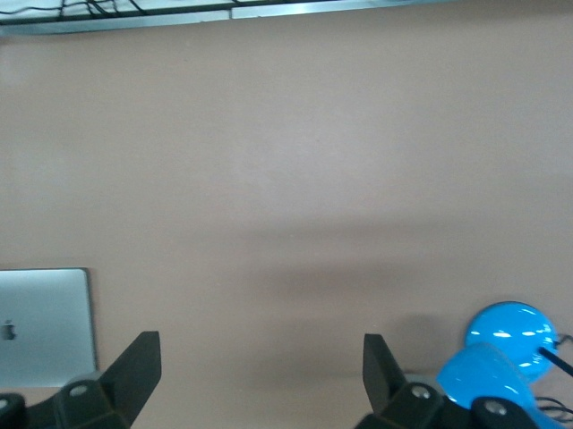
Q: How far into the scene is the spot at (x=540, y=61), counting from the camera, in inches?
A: 20.4 inches
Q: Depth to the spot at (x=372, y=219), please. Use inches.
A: 21.9 inches
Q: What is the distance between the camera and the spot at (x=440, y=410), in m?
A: 0.097 meters
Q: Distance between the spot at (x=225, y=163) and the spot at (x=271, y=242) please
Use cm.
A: 15.0 centimeters
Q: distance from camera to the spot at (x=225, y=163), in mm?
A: 562 millimeters
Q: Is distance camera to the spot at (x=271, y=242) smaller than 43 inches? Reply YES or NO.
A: YES
